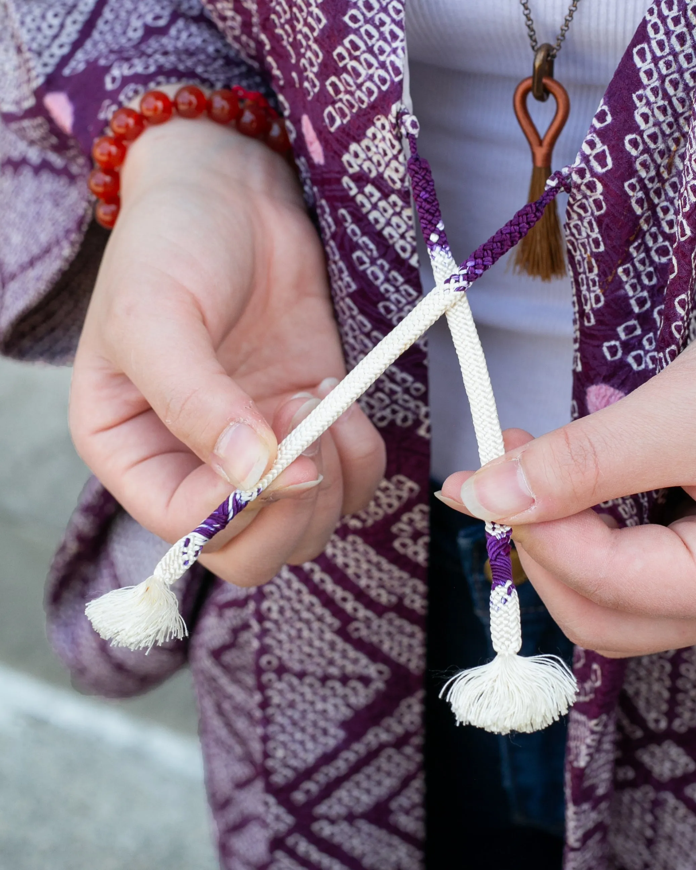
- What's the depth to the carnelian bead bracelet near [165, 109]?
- 422mm.
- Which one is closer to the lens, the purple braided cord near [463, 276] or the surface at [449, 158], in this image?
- The purple braided cord near [463, 276].
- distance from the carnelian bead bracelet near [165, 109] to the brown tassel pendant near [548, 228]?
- 136mm.
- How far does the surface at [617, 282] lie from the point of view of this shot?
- 339mm.
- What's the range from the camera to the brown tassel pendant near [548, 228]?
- 370mm.
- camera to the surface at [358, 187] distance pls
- 372mm.
